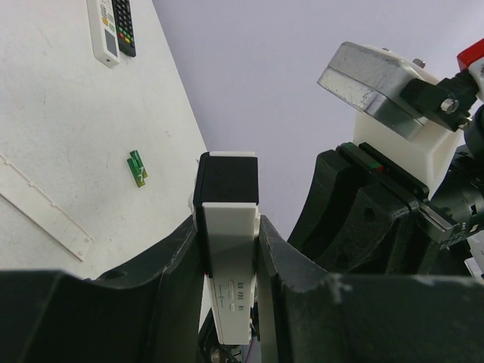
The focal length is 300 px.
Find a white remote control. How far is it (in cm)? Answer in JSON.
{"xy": [103, 37], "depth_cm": 42.2}
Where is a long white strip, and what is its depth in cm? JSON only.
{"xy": [19, 190], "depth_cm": 25.9}
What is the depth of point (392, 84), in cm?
11.2
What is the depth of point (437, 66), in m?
0.644
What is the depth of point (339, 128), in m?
0.710
